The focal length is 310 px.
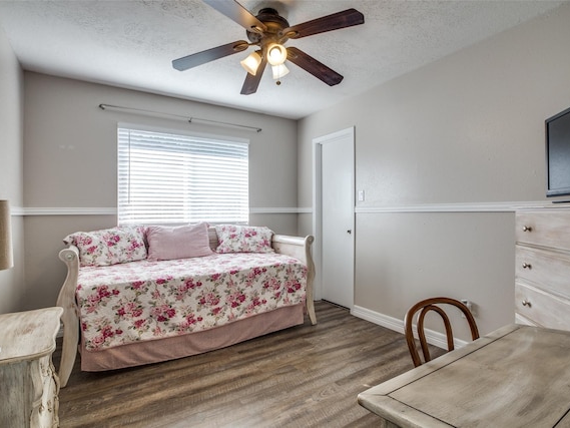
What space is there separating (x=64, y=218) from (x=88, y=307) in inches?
51.1

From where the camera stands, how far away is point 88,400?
5.94ft

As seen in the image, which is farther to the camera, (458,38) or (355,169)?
(355,169)

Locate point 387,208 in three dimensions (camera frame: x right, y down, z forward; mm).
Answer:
(993, -50, 3000)

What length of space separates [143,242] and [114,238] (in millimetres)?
270

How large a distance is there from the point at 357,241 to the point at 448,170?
1.17 meters

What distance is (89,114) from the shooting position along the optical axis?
2954 mm

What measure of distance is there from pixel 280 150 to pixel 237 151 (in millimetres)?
636

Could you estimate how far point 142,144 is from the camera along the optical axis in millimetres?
3225

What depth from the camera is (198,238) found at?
318 centimetres

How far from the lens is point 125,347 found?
2.15m

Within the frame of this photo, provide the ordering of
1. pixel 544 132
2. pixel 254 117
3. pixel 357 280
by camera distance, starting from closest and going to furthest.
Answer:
pixel 544 132
pixel 357 280
pixel 254 117

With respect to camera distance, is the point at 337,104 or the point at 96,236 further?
the point at 337,104

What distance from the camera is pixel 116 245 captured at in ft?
9.12

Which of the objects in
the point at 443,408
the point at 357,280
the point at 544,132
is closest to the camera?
the point at 443,408

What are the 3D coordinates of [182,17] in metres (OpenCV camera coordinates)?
(-0.67, -1.28, 1.97)

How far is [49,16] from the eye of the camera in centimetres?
196

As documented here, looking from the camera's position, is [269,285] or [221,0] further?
[269,285]

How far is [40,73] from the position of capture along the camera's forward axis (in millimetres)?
2739

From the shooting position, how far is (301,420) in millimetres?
1642

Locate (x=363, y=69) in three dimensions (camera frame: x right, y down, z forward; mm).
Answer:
(695, -1289, 2744)

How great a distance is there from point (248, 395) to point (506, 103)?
8.54 ft

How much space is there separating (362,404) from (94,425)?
65.9 inches
